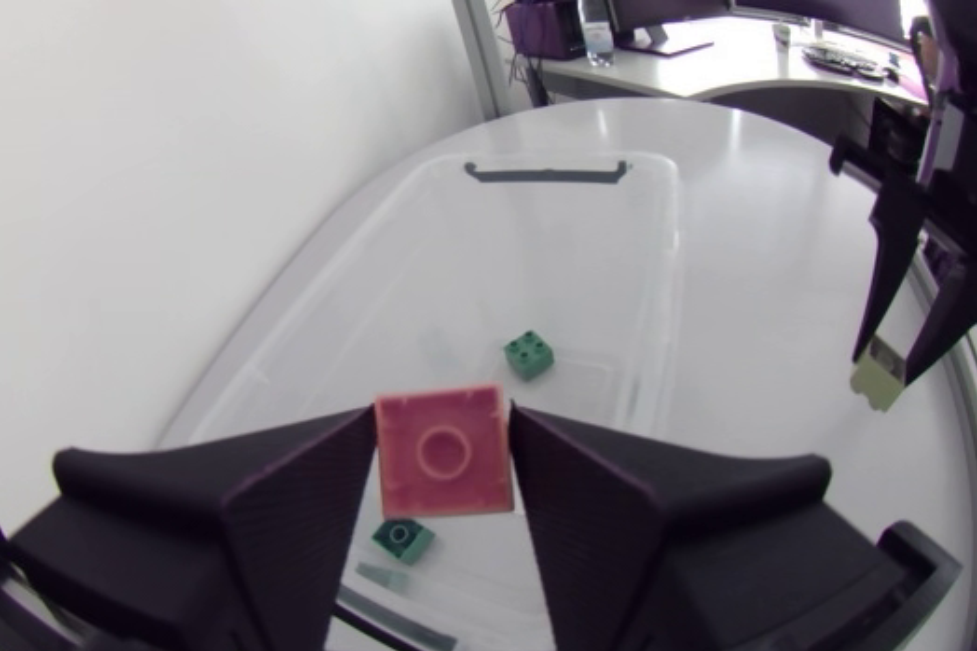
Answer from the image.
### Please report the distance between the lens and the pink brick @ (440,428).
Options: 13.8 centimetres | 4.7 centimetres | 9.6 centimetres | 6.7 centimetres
9.6 centimetres

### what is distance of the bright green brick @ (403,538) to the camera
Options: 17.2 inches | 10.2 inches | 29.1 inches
10.2 inches

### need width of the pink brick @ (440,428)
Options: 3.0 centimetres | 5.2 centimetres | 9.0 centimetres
3.0 centimetres

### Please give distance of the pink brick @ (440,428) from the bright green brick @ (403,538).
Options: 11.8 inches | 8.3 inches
8.3 inches

